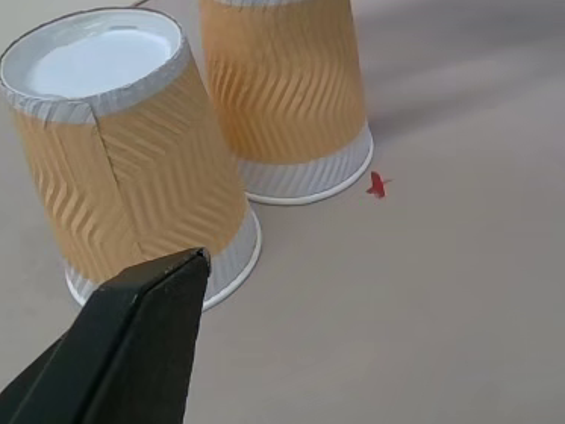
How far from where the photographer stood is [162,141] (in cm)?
19.4

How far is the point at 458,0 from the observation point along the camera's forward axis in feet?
1.179

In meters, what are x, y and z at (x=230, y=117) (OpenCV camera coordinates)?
(-0.019, -0.037, 0.239)

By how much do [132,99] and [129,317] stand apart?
120 millimetres

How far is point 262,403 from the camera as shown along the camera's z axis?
7.43 inches

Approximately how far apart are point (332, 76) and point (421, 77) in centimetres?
9.7

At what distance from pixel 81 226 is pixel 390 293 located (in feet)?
0.349

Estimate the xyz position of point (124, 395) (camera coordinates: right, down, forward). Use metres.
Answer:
(-0.018, 0.021, 0.070)

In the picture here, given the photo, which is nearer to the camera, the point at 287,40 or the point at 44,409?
the point at 44,409

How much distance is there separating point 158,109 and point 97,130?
0.78 inches

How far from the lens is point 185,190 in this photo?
0.208 meters

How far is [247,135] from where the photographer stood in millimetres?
240

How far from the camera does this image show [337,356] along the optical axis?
0.647 ft

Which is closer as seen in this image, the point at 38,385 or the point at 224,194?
the point at 38,385

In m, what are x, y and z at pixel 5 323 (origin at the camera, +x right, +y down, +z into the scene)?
(-0.099, 0.041, 0.227)

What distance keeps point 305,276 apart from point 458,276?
57 mm

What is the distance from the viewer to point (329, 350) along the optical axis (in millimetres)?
199

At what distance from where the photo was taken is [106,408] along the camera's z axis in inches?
2.58

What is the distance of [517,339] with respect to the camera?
190 mm

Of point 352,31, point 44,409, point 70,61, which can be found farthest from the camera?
point 352,31

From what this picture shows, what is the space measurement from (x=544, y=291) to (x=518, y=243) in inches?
0.98

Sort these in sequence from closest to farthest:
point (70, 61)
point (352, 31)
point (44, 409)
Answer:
point (44, 409)
point (70, 61)
point (352, 31)

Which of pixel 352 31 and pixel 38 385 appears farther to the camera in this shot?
pixel 352 31
